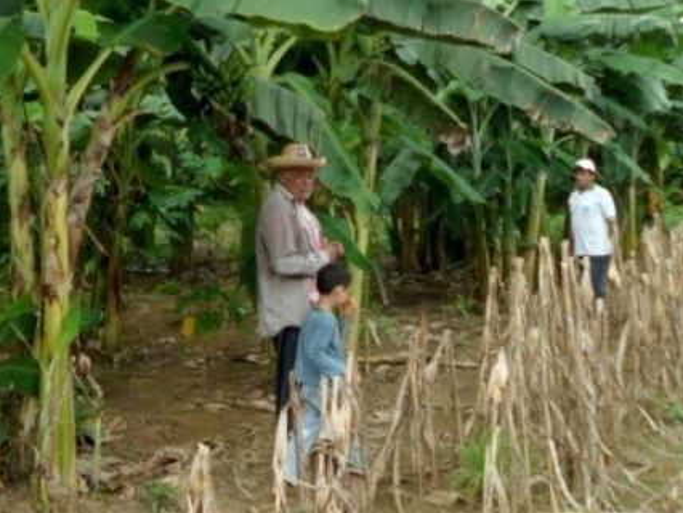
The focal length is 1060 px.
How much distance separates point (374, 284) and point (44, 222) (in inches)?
303

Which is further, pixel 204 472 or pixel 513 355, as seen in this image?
pixel 513 355

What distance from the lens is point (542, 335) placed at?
4.79 metres

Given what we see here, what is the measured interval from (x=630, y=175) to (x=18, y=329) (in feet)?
27.5

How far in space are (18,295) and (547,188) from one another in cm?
766

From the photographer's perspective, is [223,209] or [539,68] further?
[223,209]

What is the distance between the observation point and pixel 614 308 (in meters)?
6.37

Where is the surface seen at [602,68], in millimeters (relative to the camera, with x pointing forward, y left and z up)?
(10085, -2457, 1783)

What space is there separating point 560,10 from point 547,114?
247 centimetres

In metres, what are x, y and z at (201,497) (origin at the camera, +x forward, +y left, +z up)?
(3.72, 0.49, -0.83)

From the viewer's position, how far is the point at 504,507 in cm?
404

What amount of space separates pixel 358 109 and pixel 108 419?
109 inches

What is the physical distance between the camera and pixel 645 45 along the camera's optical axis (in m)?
10.1

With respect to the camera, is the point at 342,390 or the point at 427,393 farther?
the point at 427,393

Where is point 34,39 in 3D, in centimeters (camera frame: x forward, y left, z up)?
(528, 157, 111)

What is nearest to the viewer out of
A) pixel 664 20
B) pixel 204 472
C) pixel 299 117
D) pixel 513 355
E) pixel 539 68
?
pixel 204 472

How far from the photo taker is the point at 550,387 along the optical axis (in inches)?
187

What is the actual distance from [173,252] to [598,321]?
8095 millimetres

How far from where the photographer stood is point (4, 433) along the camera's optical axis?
5.12 m

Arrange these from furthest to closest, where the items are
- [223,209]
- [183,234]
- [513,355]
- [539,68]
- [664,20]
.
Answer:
[223,209], [183,234], [664,20], [539,68], [513,355]

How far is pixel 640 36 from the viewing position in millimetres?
9512

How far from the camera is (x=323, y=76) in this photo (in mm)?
7379

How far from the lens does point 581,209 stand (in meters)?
8.22
